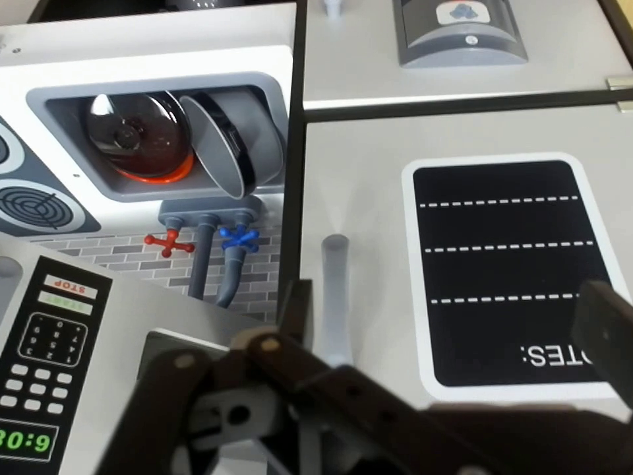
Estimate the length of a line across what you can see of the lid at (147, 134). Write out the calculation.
Real size ≈ 11.1 cm
Edge pixels: (90, 137), (188, 133)
Size in the image = √((188 - 90)² + (137 - 133)²) = 98 px
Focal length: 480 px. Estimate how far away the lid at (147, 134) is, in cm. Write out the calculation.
Distance = focal length × real size / size in the image = 480 × 11.1 / 98 = 54.4 cm
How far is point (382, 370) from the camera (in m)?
0.285
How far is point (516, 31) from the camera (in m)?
0.424
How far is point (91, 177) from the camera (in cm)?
57.1
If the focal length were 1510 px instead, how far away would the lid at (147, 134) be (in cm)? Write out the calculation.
Distance = focal length × real size / size in the image = 1510 × 11.1 / 98 = 171.0 cm
